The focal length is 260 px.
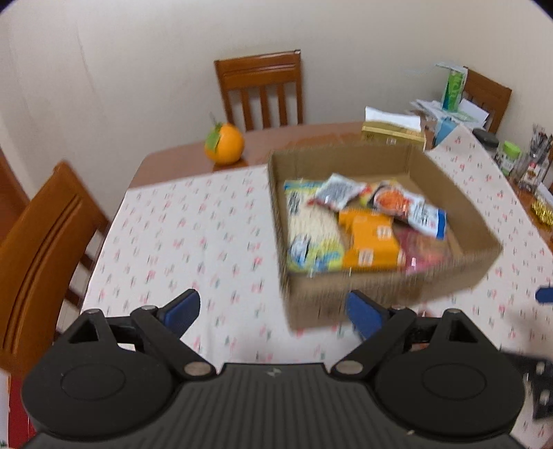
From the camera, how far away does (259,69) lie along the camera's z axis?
3.186ft

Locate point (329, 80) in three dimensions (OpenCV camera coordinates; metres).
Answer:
(0.276, -0.749, 1.095)

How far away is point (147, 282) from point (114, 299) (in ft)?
0.188

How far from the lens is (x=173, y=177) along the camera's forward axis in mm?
494

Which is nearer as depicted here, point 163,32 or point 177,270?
point 177,270

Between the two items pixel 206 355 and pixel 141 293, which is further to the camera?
pixel 141 293

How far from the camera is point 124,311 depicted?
285 mm

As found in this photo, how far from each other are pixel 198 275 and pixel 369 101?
51.15 inches

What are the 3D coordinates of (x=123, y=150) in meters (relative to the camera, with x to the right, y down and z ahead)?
(-0.836, -0.453, 1.204)

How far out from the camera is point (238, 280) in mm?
307

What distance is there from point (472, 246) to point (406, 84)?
1279 millimetres

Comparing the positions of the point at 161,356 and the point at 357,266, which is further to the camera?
the point at 357,266

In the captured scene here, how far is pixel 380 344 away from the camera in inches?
2.75

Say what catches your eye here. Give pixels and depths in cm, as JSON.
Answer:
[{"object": "grey-white packet", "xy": [336, 191], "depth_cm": 33.7}, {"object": "cardboard box", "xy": [386, 294], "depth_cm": 21.2}, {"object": "orange pack", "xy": [369, 238], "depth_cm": 26.8}, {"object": "yellow-blue noodle pack", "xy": [311, 234], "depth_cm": 30.3}]

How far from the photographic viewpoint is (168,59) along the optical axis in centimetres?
92.0

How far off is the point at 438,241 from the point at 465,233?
0.055 m

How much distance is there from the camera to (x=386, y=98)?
1168mm

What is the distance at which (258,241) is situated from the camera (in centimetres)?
34.8
